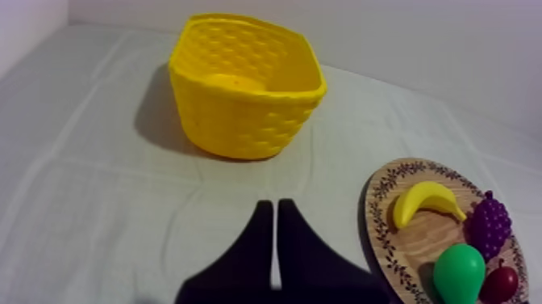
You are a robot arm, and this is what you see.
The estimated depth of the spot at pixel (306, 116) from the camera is 15 inches.
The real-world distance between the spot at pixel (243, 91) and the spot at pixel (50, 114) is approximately 12 inches.
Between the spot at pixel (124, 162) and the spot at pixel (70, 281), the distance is 7 inches.
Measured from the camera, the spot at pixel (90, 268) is 10 inches away.
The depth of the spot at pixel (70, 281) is 9 inches.
